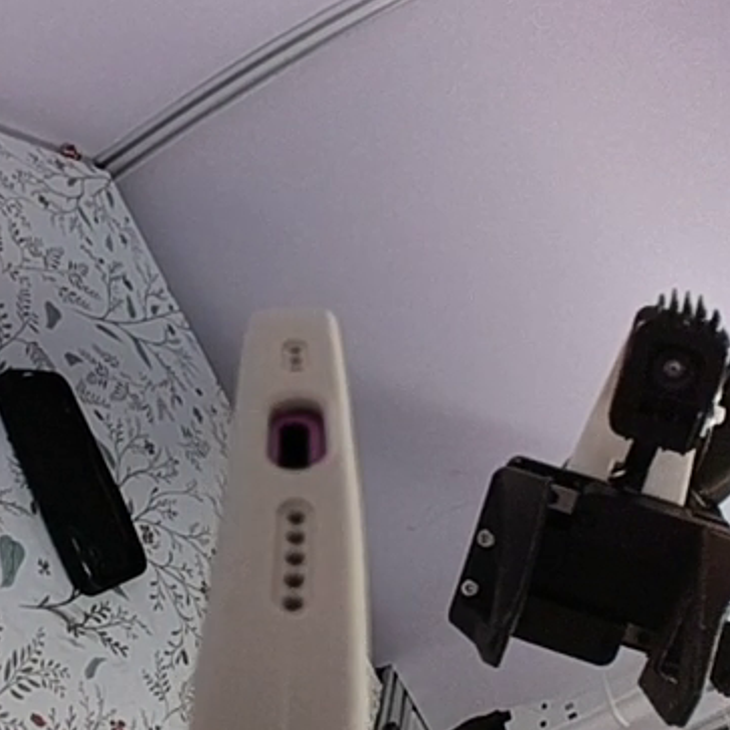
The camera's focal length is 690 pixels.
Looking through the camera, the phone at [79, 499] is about forty-two centimetres away.
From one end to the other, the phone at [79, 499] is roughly fifteen centimetres.
